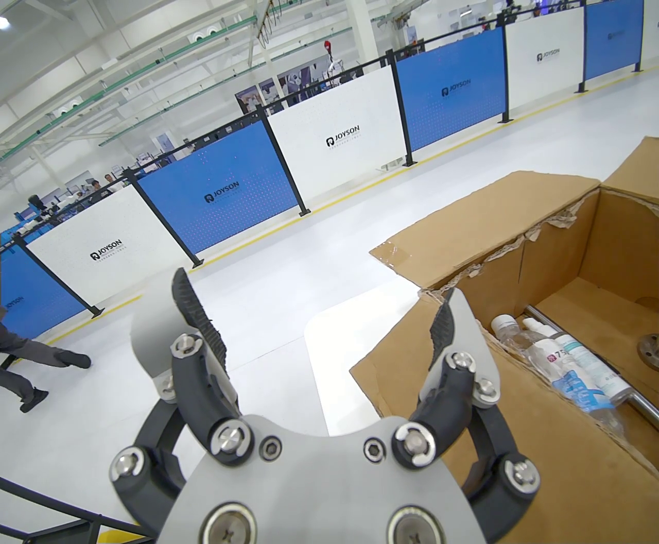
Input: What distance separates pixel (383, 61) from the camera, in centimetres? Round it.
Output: 250
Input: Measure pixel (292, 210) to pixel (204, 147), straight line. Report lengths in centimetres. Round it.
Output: 109
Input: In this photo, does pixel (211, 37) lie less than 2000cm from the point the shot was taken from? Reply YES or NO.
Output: YES
